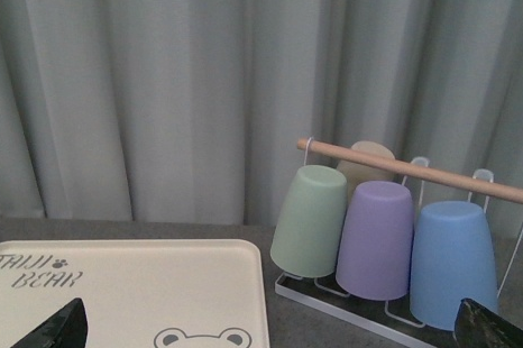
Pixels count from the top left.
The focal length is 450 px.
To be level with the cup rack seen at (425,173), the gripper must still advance 0.32 m.
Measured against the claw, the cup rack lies right.
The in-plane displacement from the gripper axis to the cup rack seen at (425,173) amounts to 0.19 m to the right and 0.12 m down.
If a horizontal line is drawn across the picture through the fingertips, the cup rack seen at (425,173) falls above it.
